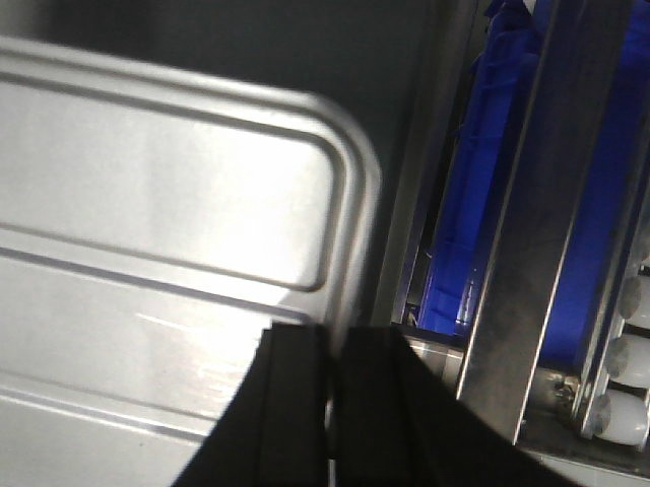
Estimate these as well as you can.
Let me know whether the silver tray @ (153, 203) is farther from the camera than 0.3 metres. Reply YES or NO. NO
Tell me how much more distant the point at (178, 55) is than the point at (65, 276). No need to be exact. 0.17 metres
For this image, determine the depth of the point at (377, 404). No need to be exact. 0.09 metres
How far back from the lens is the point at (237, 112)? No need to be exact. 0.12 metres
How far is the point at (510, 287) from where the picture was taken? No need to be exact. 0.26 metres
